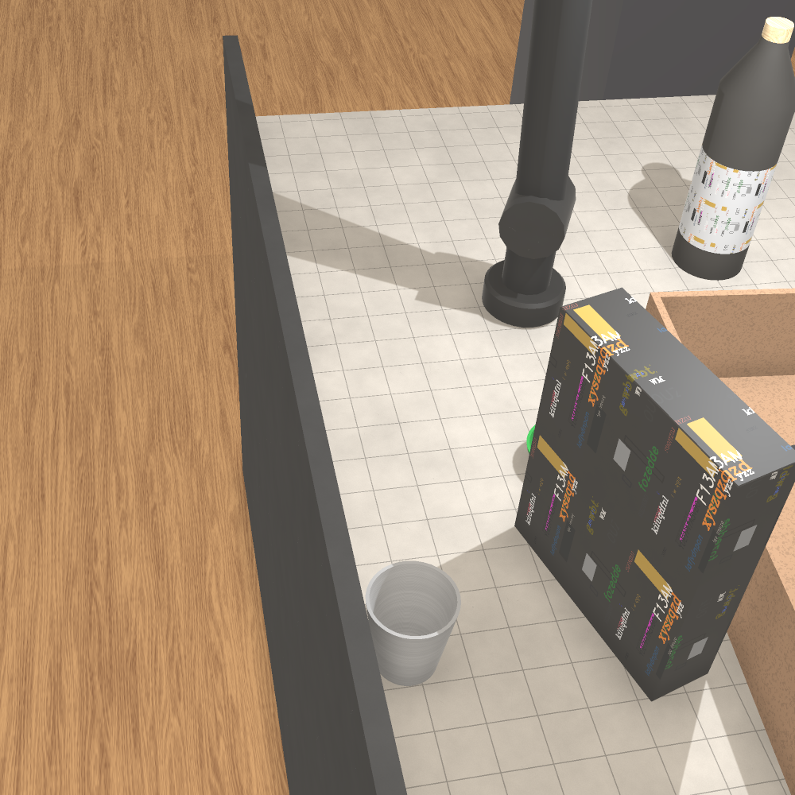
* **depth at the bottle @ 738,157:** 50 inches
* **camera range to the cup @ 411,613:** 38 inches
* **the surface at 327,587 depth from viewpoint:** 36 inches
* **the box @ 648,489 → the bottle @ 738,157 length:** 22 inches
